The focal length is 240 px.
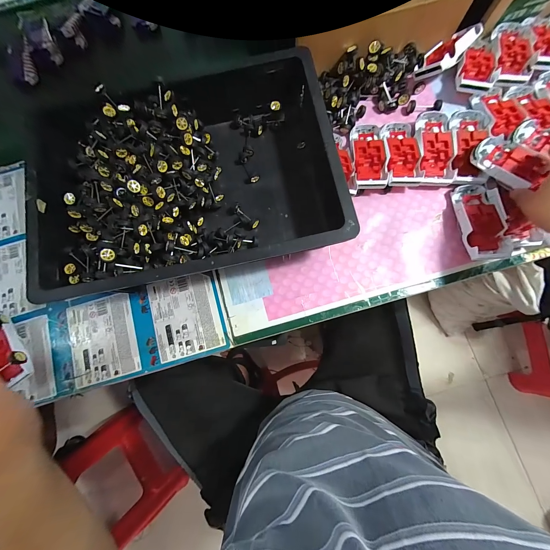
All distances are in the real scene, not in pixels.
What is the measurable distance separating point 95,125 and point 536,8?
79.4cm

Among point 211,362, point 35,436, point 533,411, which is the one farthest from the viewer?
point 533,411

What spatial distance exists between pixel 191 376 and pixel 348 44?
76.5 centimetres

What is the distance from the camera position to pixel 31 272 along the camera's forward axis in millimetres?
323

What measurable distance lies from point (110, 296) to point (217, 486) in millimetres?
382

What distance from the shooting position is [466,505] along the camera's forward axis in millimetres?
198

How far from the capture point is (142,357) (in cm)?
38.7

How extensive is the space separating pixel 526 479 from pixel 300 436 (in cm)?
117.8

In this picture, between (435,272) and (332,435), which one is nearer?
(332,435)

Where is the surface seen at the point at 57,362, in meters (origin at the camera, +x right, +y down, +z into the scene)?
(-0.353, 0.143, 0.390)

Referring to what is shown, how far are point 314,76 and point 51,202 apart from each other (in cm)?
43.6

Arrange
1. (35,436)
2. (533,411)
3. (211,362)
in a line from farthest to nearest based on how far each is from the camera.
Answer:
(533,411) → (211,362) → (35,436)

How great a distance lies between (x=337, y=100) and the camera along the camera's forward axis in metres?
0.420

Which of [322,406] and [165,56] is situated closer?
[322,406]

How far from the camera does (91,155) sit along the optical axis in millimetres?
378

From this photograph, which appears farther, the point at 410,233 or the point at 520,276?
the point at 520,276

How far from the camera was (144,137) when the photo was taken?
0.376 metres

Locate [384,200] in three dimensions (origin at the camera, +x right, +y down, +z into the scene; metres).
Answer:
(0.188, -0.128, 0.412)

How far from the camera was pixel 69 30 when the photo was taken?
493 mm

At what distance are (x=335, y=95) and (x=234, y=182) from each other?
0.230m

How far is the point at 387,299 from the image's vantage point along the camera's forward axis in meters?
0.386

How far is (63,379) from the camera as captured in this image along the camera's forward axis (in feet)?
1.250

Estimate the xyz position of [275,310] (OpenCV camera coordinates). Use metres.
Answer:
(0.001, 0.057, 0.393)
